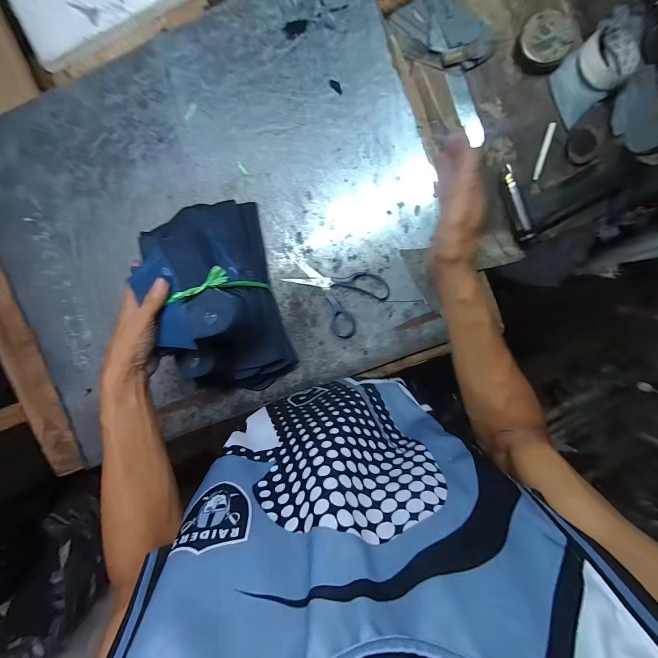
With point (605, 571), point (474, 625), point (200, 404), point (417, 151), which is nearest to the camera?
point (474, 625)

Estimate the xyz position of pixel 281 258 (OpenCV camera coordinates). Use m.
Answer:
(-0.080, -0.118, 0.497)

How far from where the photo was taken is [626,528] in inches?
8.81

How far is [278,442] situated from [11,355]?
0.576 meters

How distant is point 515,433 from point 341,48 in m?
0.609

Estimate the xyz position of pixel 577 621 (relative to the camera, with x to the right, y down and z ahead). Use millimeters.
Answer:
(121, 142, 143)

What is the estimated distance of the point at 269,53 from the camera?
471mm

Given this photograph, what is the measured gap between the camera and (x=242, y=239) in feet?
1.477

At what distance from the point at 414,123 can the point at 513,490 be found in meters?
0.504

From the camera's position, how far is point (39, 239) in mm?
515

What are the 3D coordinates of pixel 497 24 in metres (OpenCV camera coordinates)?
(0.261, -0.473, 0.457)

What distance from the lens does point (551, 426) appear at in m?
1.383

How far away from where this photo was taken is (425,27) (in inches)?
18.46

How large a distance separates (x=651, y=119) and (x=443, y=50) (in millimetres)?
354

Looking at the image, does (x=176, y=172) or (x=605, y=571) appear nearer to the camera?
(x=605, y=571)

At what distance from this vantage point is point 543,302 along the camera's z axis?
1323mm

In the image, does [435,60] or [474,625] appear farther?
[435,60]

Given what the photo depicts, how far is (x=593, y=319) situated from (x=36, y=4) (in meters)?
1.852

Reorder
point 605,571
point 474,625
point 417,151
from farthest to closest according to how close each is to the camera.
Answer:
point 417,151 → point 605,571 → point 474,625

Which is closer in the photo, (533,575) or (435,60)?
(533,575)

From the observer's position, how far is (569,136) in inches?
18.10

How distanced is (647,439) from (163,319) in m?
1.789

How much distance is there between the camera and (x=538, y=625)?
0.484 ft
